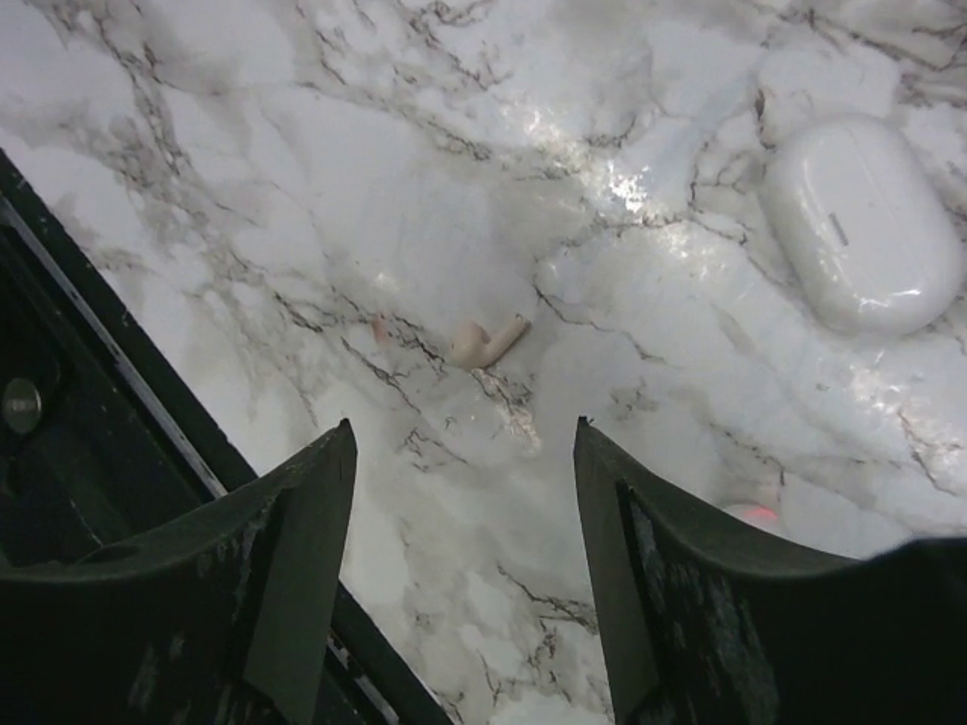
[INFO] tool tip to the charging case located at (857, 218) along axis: 5.6 cm
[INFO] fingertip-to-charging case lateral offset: Right by 11.0 cm
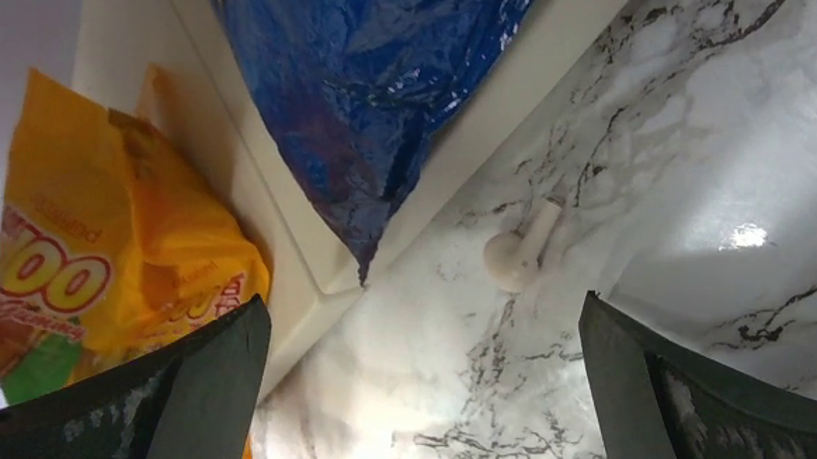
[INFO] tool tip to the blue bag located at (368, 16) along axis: 1.2 cm
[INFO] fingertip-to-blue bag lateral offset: Left by 0.7 cm
